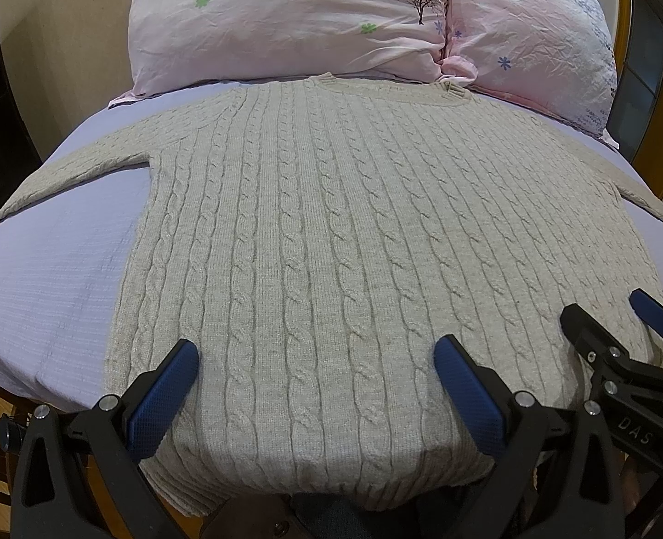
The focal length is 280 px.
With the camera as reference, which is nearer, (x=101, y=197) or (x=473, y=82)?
(x=101, y=197)

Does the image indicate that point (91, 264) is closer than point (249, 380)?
No

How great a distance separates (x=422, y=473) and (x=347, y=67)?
427 mm

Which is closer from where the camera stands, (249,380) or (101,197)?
(249,380)

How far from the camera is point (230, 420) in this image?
0.085m

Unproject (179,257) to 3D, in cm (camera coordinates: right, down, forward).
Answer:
(-7.6, -0.6, 12.8)

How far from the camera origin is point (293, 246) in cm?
13.5

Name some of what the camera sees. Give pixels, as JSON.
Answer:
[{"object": "bed", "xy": [41, 283]}]

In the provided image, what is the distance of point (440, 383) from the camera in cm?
9.6

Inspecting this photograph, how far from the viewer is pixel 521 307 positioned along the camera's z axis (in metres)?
0.117

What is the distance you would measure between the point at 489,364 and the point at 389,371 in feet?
0.144

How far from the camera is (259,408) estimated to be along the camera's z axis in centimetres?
8.9

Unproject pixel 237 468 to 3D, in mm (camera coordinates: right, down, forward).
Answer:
(-31, 70, 77)

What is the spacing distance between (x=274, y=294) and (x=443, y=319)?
7.3 centimetres

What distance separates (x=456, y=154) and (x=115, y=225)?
0.852 feet

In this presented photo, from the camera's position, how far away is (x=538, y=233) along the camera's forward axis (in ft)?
0.489

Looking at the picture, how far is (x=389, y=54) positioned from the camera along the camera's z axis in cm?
30.6

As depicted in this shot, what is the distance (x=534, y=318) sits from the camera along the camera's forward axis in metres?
0.112
